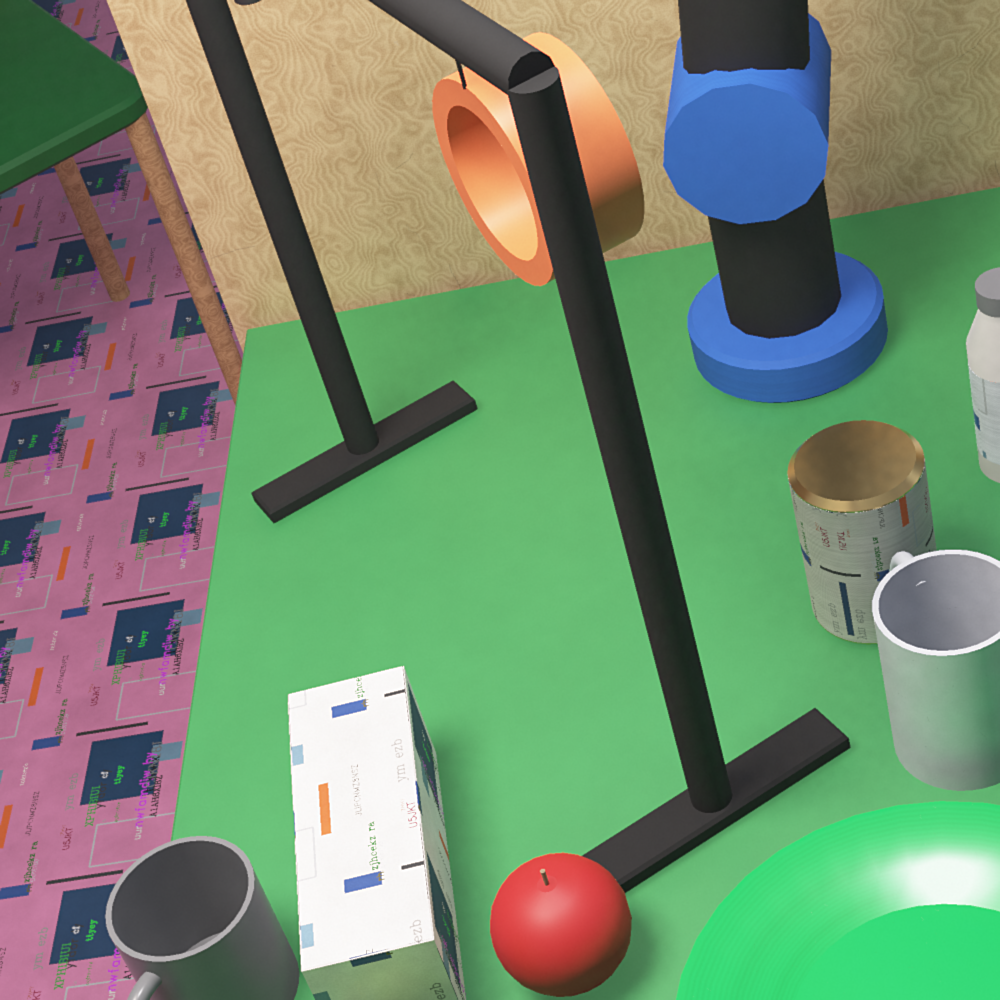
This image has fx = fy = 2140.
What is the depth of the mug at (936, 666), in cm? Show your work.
True span ≈ 12.4 cm
Opposite edges: (936, 551), (936, 786)
Span in the image = 786 - 551 = 235 px
Distance from the camera = focal length · true span / span in the image = 2140 · 12.4 / 235 = 112.9 cm
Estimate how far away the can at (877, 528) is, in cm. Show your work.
True span ≈ 7.3 cm
Opposite edges: (800, 543), (932, 519)
Span in the image = √((932 - 800)² + (543 - 519)²) = 134 px
Distance from the camera = focal length · true span / span in the image = 2140 · 7.3 / 134 = 116.6 cm
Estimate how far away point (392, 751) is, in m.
1.12
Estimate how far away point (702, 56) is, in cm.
125.2
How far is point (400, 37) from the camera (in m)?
1.43
